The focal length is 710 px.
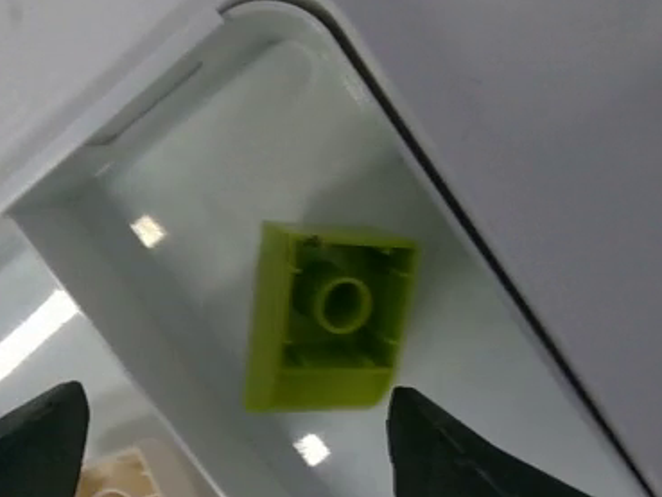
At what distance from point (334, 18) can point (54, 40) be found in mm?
86

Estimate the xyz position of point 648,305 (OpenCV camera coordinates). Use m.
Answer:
(0.080, 0.015, 0.186)

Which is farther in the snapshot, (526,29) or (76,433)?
(526,29)

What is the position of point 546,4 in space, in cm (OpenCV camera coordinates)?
(5.0, -5.7, 17.8)

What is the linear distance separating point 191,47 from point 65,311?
8.9cm

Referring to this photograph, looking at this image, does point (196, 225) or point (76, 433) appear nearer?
point (76, 433)

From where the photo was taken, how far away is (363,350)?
0.560 feet

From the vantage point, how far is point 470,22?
179 millimetres

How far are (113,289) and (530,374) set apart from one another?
110mm

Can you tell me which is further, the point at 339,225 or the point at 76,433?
the point at 339,225

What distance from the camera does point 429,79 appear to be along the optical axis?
0.595 feet

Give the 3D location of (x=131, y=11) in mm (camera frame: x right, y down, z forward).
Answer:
(-52, -61, 183)

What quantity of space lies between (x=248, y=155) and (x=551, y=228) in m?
0.079

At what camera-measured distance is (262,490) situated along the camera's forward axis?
180mm

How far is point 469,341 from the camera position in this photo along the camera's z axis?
0.609 ft

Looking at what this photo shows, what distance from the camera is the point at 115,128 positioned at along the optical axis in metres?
0.157

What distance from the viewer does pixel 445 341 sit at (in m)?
0.186

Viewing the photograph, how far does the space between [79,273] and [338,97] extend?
77 mm

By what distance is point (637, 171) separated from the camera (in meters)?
0.182

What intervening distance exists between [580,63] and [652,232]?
0.148 ft

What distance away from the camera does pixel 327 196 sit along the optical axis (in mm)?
182
